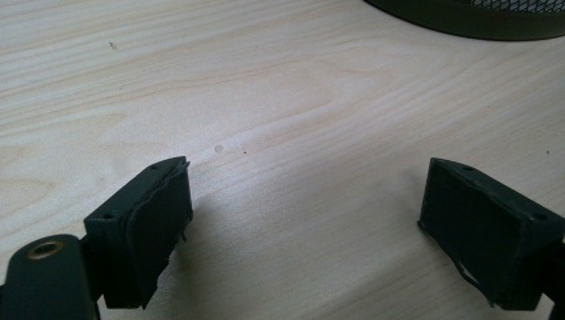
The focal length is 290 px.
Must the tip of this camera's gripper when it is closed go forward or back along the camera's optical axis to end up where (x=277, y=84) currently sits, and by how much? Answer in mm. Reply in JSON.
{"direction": "forward", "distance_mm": 20}

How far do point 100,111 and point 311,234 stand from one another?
0.344ft

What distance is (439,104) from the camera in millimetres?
129

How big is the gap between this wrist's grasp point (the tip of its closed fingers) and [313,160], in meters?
0.008

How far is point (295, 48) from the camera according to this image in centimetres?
14.4

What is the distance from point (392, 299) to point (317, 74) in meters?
0.10

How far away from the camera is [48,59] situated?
140mm

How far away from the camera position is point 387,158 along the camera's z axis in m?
0.12

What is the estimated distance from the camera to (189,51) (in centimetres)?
14.3

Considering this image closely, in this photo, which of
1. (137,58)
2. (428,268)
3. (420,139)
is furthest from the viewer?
(137,58)

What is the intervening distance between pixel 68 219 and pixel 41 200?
1.4 centimetres

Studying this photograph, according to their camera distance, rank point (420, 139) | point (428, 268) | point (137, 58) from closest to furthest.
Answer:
point (428, 268) < point (420, 139) < point (137, 58)

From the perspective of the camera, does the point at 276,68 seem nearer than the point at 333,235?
No

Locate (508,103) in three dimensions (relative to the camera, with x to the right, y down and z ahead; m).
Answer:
(0.102, -0.026, 0.129)

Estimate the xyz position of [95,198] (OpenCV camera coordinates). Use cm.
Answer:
(-7.0, 1.4, 10.8)

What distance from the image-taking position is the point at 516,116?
4.96 inches

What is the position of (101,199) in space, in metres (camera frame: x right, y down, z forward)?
(-0.068, 0.015, 0.108)

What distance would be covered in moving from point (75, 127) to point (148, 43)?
5.5 cm

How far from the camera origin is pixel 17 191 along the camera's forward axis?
109mm

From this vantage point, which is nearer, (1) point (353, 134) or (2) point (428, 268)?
(2) point (428, 268)

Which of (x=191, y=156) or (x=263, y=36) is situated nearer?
(x=191, y=156)

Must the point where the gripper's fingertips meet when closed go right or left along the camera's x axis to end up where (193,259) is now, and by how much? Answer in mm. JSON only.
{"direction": "left", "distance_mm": 40}

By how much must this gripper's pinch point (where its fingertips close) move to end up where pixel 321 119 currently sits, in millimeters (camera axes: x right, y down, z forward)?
(7, -25, 12)

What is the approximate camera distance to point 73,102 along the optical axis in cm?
12.9

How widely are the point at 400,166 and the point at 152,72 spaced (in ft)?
0.39

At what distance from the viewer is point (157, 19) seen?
0.15 meters

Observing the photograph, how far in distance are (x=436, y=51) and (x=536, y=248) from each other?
0.369ft
